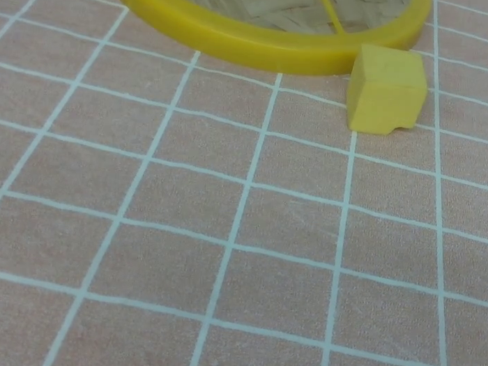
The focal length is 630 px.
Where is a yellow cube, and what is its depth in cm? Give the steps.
Pixel: (387, 83)
Edges: (380, 134), (394, 50)
Span in the image = sqrt((394 - 380)**2 + (134 - 50)**2) = 85 px
True span ~ 4.6 cm
Distance = focal length * true span / span in the image = 630 * 4.6 / 85 = 34.1 cm
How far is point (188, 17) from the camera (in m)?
0.35
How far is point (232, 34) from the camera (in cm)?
34.8
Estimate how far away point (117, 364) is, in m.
0.22
